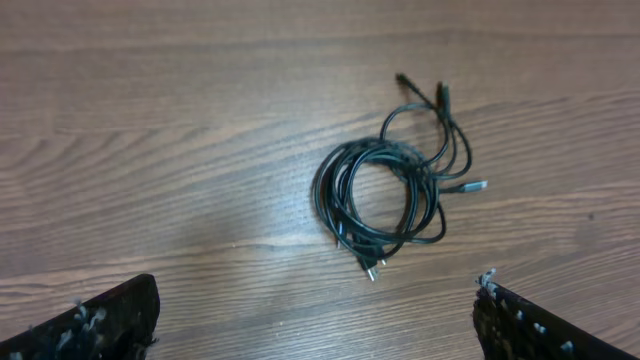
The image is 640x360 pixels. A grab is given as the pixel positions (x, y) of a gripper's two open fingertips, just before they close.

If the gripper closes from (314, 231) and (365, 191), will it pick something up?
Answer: Yes

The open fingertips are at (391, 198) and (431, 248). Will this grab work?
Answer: Yes

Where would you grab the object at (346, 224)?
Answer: [[399, 191], [427, 231]]

